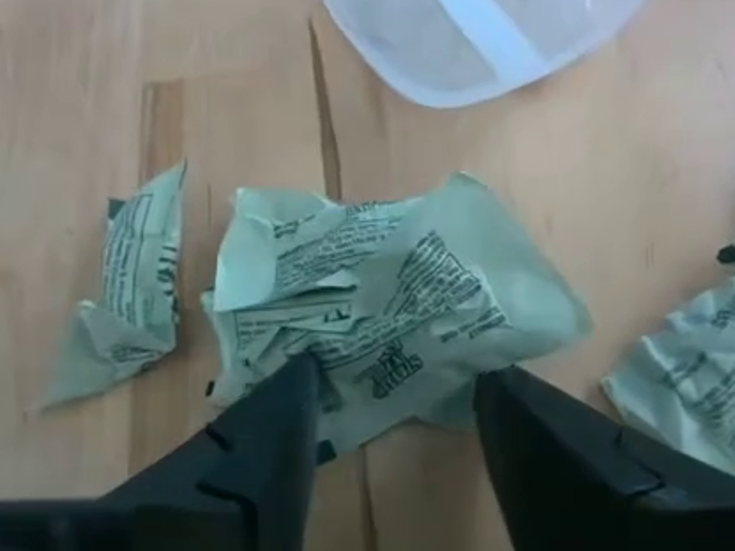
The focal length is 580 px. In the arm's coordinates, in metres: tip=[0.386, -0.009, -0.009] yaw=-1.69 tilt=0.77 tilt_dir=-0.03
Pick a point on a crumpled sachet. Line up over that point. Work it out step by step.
Crumpled sachet: pixel (401, 301)
Spot straight below the gripper: (409, 387)
Gap right in the image ≈ -0.001 m
Gap up in the image ≈ 0.013 m
Image right, in the arm's axes = (cos(yaw), sin(yaw)) = (cos(-1.69), sin(-1.69)) = (-0.119, -0.993)
Image up, in the arm's axes = (-sin(yaw), cos(yaw)) = (0.993, -0.119)
Move = gap right × image right + gap up × image up = -0.001 × (-0.119, -0.993) + 0.013 × (0.993, -0.119) = (0.013, -0.001) m
Target = tip + move = (0.386, -0.009) + (0.013, -0.001) = (0.399, -0.010) m
Length of the move = √(0.013² + (-0.001)²) = 0.013 m
Lined up already (within 0.02 m)? 0.013 < 0.02, so yes
